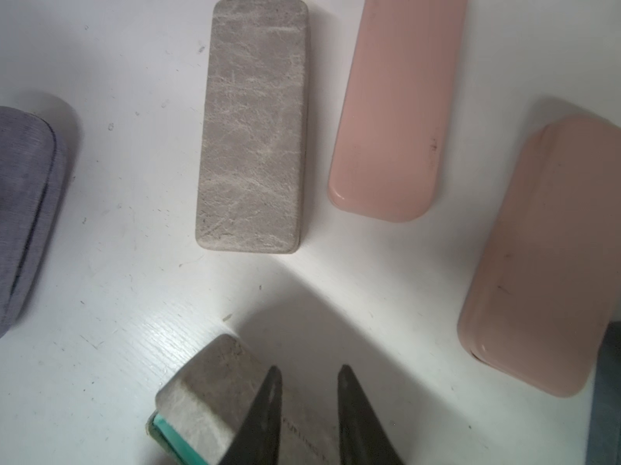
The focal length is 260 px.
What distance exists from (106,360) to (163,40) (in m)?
0.236

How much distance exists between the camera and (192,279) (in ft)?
0.637

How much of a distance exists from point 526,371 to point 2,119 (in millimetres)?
368

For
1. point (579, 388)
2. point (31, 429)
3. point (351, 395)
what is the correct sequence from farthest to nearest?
point (31, 429) → point (579, 388) → point (351, 395)

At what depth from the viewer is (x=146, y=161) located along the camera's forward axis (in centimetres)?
20.0

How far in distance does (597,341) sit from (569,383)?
0.029m

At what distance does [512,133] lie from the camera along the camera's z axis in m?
0.200

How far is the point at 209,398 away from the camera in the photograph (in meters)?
0.112

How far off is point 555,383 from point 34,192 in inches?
14.09

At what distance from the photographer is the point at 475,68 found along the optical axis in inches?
7.99

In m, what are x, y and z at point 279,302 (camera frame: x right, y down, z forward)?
(-0.023, 0.049, 0.193)

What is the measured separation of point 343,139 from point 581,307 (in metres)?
0.176

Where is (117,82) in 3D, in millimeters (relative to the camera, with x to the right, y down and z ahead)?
(-154, -112, 204)

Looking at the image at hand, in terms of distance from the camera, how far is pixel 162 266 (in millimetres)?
195

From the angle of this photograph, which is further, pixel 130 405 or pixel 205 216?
pixel 130 405

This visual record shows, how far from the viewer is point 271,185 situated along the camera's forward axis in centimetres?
16.5

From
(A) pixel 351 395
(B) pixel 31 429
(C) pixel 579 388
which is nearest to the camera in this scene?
(A) pixel 351 395

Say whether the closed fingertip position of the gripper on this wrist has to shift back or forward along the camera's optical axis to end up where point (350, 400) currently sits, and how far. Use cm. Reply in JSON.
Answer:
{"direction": "back", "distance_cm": 1.9}

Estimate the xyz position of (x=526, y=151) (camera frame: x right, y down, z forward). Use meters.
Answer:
(0.159, -0.056, 0.196)

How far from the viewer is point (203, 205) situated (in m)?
0.165

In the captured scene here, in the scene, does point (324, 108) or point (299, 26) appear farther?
point (324, 108)

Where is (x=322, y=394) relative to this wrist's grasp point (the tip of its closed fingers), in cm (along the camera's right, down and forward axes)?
(1.0, 5.9, 9.3)

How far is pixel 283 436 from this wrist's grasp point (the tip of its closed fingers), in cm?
6.0

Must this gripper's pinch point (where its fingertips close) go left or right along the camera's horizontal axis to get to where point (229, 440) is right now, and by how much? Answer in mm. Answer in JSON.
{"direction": "left", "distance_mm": 32}

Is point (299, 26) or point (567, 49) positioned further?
point (567, 49)

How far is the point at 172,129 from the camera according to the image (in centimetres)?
20.1

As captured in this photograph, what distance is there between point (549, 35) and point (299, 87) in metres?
0.203
